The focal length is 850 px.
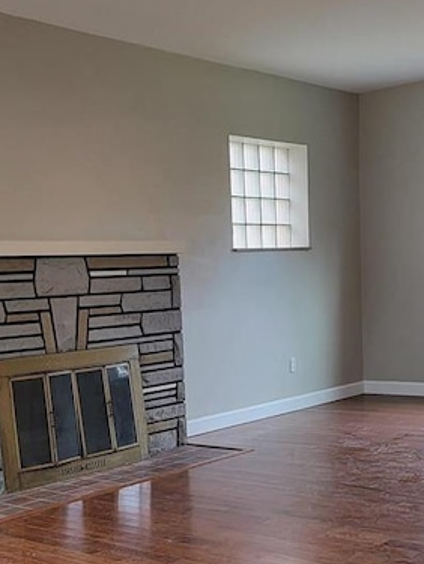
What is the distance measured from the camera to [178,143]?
6.15 metres

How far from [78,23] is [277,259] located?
263 centimetres

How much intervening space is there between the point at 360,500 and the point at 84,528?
136cm

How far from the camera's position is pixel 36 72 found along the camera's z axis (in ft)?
17.0

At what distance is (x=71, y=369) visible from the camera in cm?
495

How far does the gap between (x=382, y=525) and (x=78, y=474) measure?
191cm

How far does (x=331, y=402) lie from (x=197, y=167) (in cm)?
254

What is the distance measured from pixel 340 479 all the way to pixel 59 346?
1771mm

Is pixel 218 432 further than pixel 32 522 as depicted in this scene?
Yes

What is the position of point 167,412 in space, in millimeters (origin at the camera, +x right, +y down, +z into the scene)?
(-299, 881, 5628)

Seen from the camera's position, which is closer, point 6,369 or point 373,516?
point 373,516

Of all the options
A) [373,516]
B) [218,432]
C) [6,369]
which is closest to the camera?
[373,516]

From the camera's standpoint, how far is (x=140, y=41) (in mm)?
5778

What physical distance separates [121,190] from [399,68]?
2.72 m

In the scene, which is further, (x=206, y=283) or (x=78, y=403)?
(x=206, y=283)

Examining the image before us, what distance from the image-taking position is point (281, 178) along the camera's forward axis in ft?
24.3

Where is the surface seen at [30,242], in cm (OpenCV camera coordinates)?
(-101, -21, 471)

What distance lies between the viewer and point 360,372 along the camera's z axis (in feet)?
26.6

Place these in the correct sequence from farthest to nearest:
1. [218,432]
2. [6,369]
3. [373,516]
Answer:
[218,432], [6,369], [373,516]

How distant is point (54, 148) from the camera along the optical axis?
526 centimetres

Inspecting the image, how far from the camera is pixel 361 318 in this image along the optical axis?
810cm

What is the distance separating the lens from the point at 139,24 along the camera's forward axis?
5.38 metres

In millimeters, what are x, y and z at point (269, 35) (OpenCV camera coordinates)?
(360, -1577, 5803)
